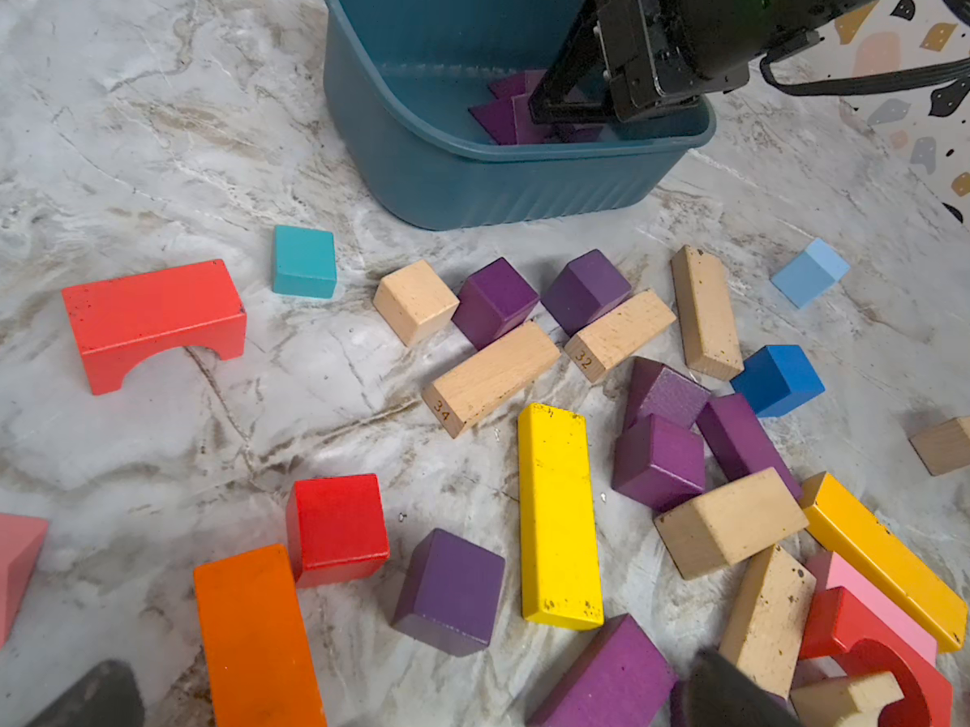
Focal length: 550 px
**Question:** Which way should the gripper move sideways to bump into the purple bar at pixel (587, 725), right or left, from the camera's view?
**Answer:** right

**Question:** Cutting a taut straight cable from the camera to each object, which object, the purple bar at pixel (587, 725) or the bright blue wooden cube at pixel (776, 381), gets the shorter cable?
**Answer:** the purple bar

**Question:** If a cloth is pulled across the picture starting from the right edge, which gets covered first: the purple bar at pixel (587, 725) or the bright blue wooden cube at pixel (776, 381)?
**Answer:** the bright blue wooden cube

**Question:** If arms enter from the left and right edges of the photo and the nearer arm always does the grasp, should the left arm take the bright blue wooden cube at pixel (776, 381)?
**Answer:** no

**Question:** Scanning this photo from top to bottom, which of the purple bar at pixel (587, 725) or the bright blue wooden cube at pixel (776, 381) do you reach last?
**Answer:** the purple bar

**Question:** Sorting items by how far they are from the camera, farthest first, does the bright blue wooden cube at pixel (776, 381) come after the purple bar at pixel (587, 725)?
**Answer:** no

